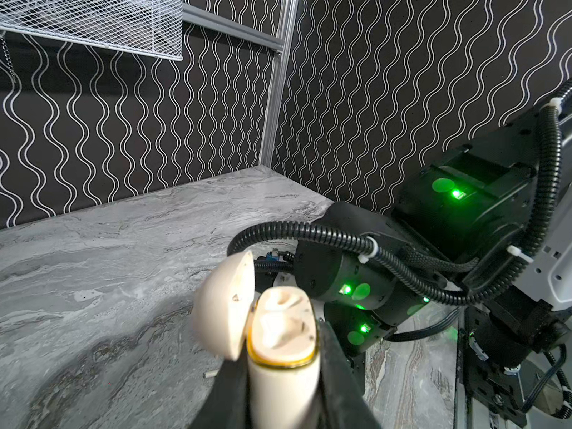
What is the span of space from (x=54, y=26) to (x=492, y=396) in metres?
0.769

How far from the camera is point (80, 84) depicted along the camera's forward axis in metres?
0.458

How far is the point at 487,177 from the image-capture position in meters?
0.174

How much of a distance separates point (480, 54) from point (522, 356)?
557mm

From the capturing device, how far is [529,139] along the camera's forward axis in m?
0.175

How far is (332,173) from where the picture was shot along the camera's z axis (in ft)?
2.722

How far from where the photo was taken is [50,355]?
0.967 ft

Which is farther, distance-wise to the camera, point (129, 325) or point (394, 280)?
point (129, 325)

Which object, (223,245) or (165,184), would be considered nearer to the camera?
(223,245)

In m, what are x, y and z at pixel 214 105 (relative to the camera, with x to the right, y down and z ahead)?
(-0.216, -0.309, 0.709)

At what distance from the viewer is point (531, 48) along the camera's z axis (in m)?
0.465

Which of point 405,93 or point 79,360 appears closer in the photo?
point 79,360

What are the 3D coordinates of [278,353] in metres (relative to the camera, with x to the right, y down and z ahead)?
(-0.002, 0.035, 0.067)

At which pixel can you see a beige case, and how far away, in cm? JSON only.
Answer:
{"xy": [281, 334], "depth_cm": 7.3}

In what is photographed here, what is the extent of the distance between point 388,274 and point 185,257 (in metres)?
0.397

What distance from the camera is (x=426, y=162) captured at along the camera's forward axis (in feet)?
2.108

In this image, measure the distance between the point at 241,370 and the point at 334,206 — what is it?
0.131m

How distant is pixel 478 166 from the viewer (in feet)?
0.604
